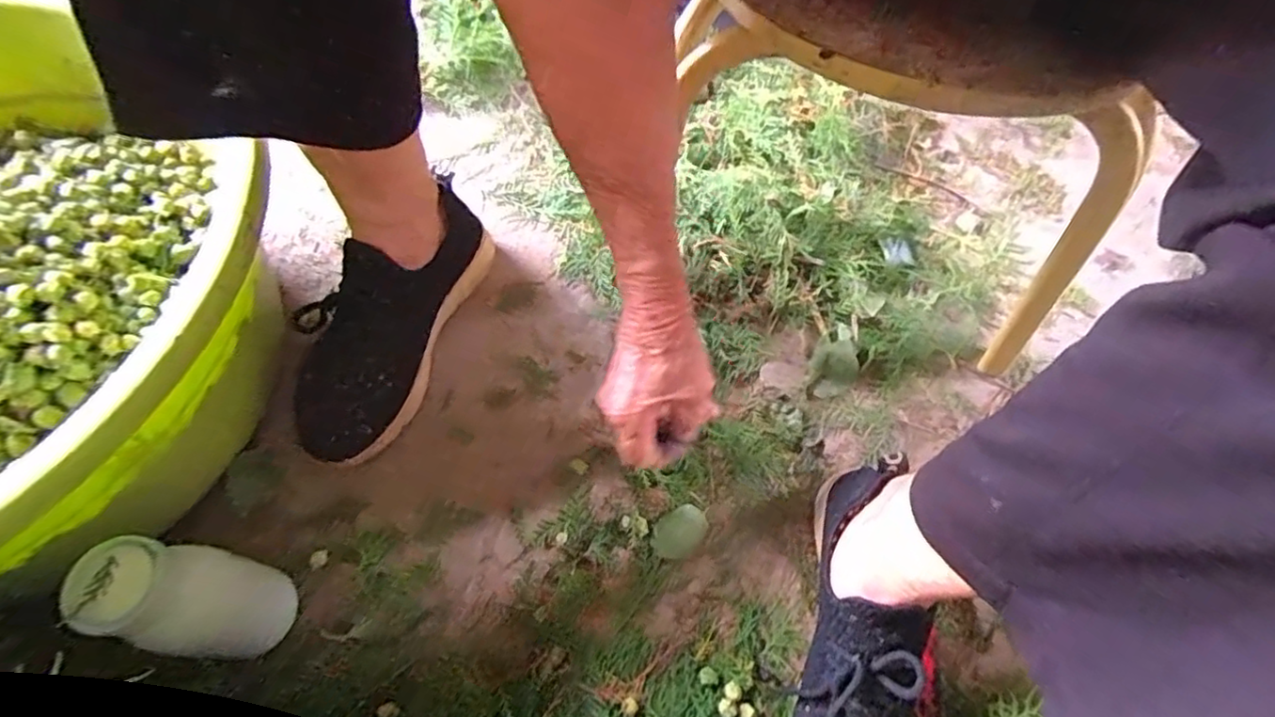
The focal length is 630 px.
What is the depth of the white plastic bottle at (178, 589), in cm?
35.9
